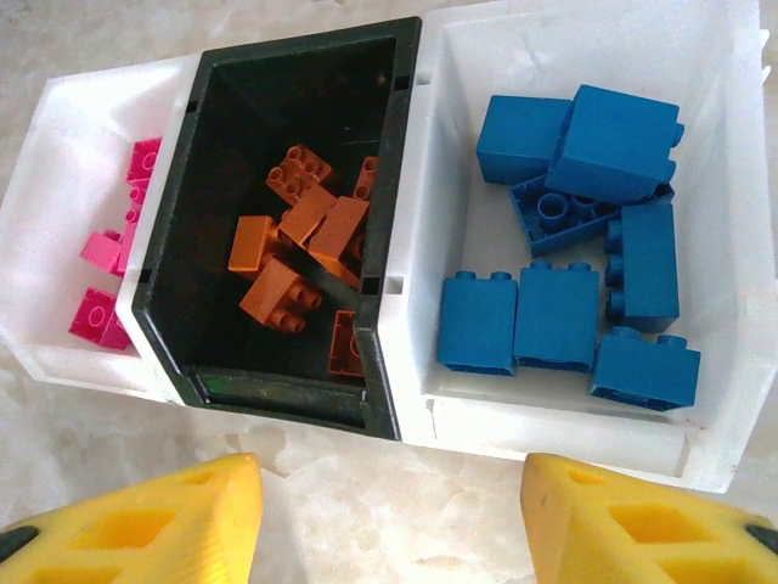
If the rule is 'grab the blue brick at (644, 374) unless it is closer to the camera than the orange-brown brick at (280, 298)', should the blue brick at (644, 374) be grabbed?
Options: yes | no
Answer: no
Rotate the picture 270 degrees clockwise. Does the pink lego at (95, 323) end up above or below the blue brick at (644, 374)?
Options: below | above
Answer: below
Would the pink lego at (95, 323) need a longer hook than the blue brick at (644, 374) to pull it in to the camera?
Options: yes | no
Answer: yes
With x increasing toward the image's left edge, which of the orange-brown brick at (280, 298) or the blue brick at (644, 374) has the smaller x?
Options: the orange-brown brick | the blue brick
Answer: the blue brick
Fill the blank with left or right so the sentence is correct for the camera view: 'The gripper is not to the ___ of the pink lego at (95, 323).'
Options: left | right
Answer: left
